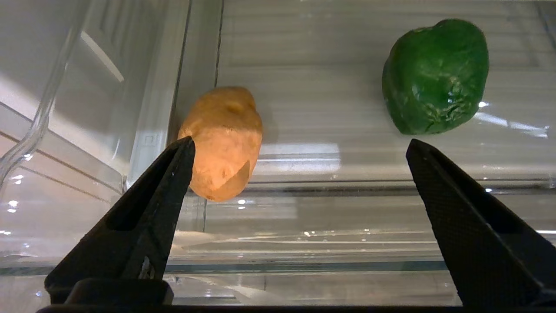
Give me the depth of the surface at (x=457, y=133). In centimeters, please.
27.5
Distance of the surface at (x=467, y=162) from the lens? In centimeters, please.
26.9
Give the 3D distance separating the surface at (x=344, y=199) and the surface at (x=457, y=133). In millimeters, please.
128
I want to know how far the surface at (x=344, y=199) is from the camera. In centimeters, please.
29.6
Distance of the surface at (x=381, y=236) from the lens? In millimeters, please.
274
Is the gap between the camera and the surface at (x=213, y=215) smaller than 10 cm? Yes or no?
No.
